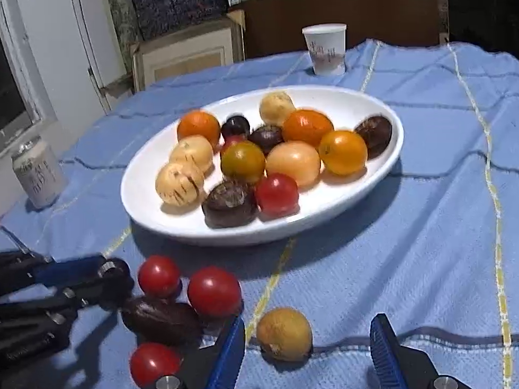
the small brown fruit aperture needed ... 3 cm.
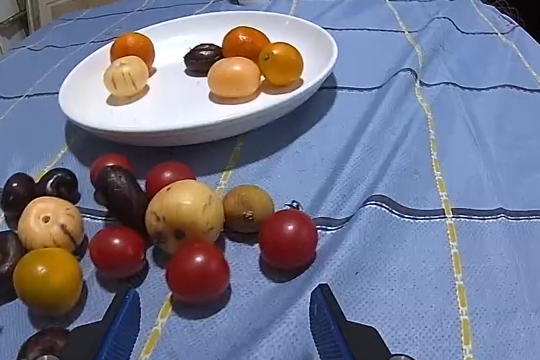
the round red tomato aperture needed ... 3 cm.
